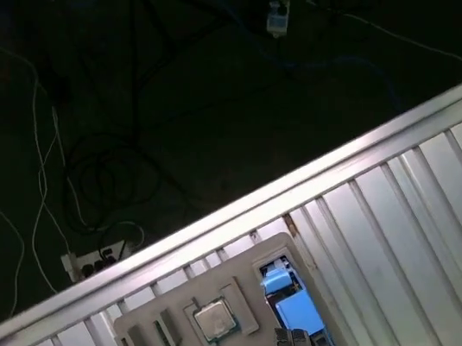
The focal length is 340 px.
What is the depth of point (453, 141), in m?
0.37
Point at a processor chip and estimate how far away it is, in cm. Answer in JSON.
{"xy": [216, 321], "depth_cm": 34.1}
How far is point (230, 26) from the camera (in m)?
1.22
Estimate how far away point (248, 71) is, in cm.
122.2
